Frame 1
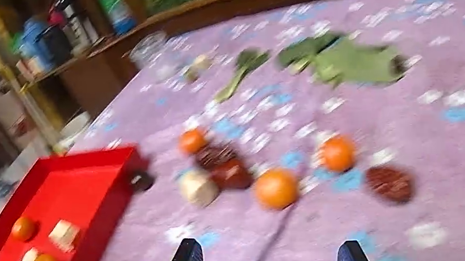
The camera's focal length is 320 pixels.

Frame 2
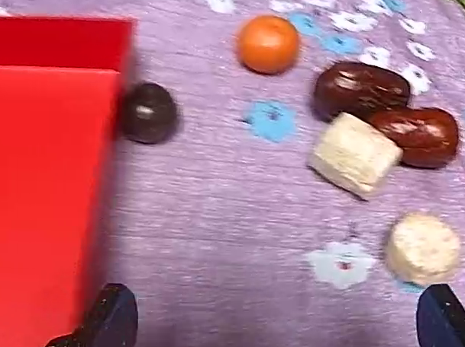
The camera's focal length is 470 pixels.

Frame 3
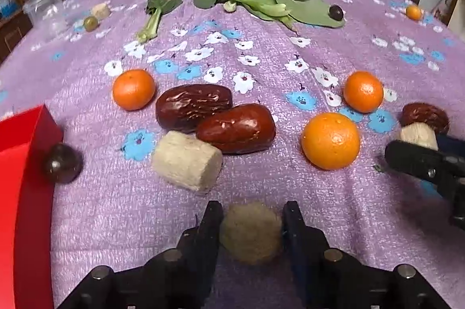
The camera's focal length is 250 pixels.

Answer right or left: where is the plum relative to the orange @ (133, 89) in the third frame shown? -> left
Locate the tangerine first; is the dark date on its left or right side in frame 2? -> right
